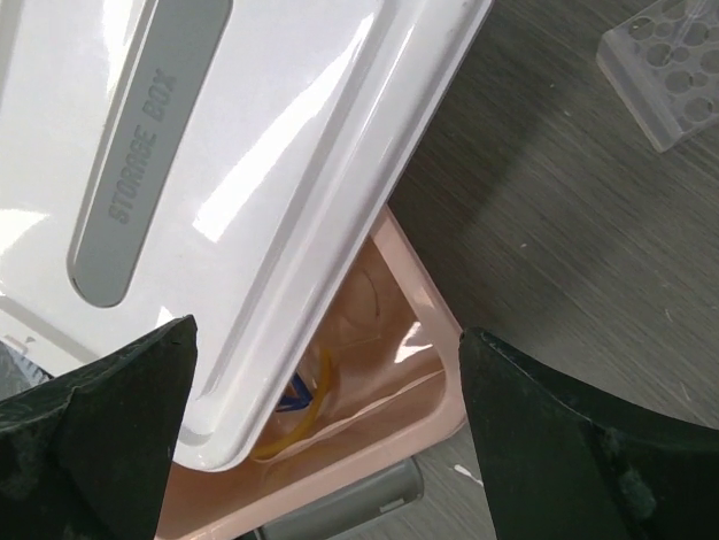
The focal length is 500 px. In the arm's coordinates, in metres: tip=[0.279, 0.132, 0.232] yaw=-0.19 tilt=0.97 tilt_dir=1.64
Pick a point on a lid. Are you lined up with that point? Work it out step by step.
Lid: pixel (185, 132)
Going straight down, the gripper lands at: (439, 313)
Offset right in the image ≈ -0.083 m
Offset up in the image ≈ 0.082 m
Image right, in the arm's axes = (cos(yaw), sin(yaw)) = (cos(-0.19), sin(-0.19)) = (0.982, -0.189)
Image up, in the arm's axes = (-sin(yaw), cos(yaw)) = (0.189, 0.982)
Move = offset right × image right + offset up × image up = -0.083 × (0.982, -0.189) + 0.082 × (0.189, 0.982) = (-0.066, 0.096) m
New position = tip + move = (0.279, 0.132) + (-0.066, 0.096) = (0.213, 0.228) m
Distance to move = √((-0.066)² + 0.096²) = 0.116 m
Lined up (within 0.02 m)? 0.116 ≥ 0.02, so no
